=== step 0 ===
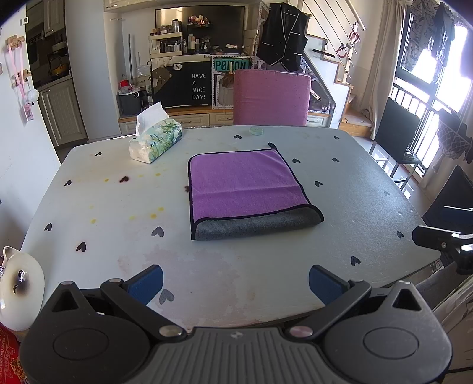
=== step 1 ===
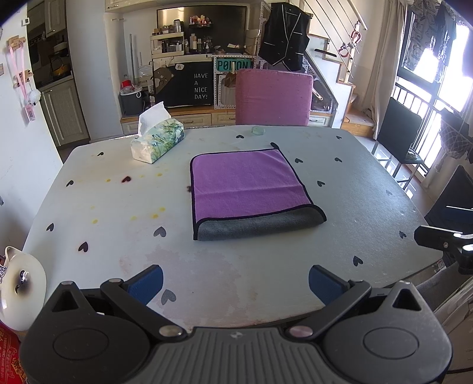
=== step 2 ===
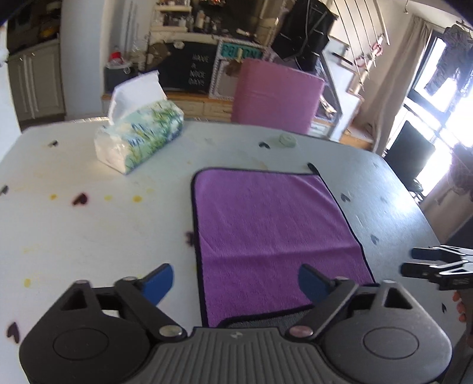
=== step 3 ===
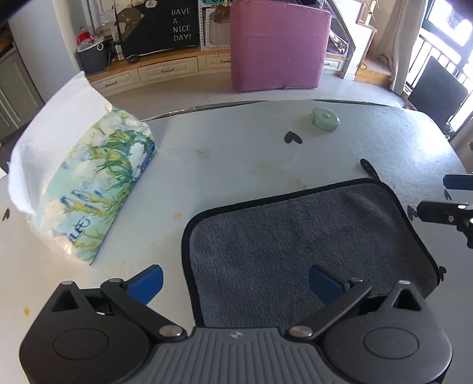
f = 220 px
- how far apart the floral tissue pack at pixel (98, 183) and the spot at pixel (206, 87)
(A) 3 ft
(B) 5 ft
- (B) 5 ft
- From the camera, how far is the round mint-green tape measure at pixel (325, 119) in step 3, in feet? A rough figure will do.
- 1 ft
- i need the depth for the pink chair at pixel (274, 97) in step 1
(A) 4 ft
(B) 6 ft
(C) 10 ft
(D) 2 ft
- (B) 6 ft
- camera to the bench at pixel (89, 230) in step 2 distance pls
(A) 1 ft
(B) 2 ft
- (A) 1 ft
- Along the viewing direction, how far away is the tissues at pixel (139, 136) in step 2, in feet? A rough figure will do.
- 1 ft
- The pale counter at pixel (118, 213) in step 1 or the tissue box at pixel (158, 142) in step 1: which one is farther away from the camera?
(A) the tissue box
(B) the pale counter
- (A) the tissue box
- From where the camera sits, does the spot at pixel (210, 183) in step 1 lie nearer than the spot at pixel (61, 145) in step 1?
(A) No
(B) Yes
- (B) Yes
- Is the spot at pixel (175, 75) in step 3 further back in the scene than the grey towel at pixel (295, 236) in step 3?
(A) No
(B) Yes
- (B) Yes
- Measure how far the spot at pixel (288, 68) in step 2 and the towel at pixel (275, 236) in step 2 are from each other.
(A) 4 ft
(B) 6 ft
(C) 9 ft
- (B) 6 ft
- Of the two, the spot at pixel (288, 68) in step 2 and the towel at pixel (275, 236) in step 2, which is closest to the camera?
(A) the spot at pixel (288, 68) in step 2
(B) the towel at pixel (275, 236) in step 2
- (B) the towel at pixel (275, 236) in step 2
